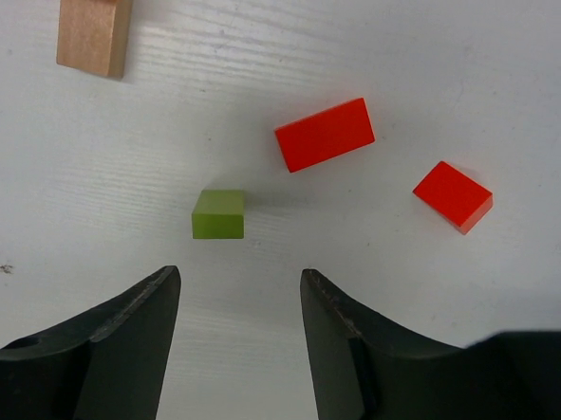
Q: Suppose wrapping paper unrolled sideways across the frame reached the red block at (324,135) first and the tan block at (95,35) second. Which edge, right or left, did it start at?
A: right
Q: Does a tool sliding straight from the tan block at (95,35) to the lime green block at (219,213) move toward the image's left edge?
A: no
Q: If I tell the robot to shift its gripper rightward in the camera frame, will that help it reach the red block at (324,135)?
A: yes
